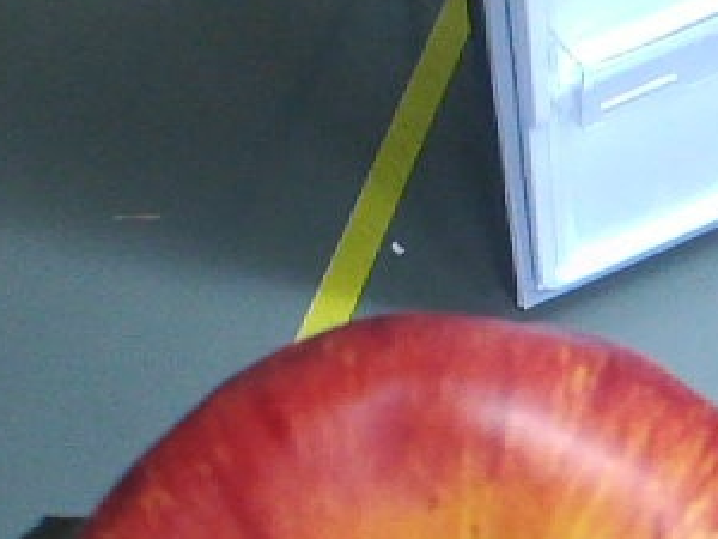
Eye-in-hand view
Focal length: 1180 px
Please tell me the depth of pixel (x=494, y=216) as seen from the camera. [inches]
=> About 57.8 inches.
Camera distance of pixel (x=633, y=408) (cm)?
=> Close to 9.6 centimeters.
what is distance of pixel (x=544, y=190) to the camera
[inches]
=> It's 45.5 inches away.
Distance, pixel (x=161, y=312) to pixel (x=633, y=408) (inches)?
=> I get 55.7 inches.
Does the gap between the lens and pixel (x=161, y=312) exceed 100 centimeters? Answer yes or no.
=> yes
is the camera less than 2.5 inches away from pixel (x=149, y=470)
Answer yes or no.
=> no
